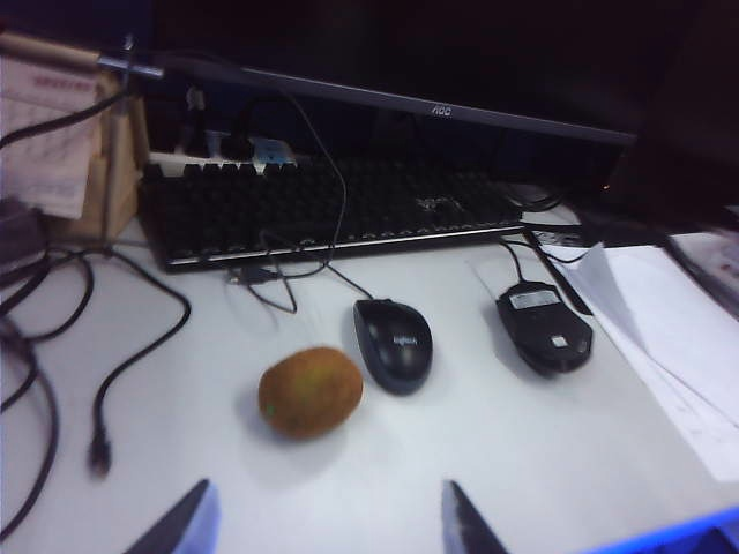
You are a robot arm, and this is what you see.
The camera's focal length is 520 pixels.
Operator: In this picture, how far from the camera is the point at [716, 277]? No need to be exact. Reply in plain English.
Robot: The point at [716, 277] sits 73 centimetres from the camera.
Operator: Given the point at [281, 179] and the point at [507, 476], return the one closer to the camera. Reply in plain English.
Robot: Of the point at [281, 179] and the point at [507, 476], the one in front from the camera's view is the point at [507, 476].
Operator: Distance of the point at [538, 379] from the lens? No need to be exact. Reply in plain English.
Robot: The camera sees the point at [538, 379] at a depth of 47 centimetres.
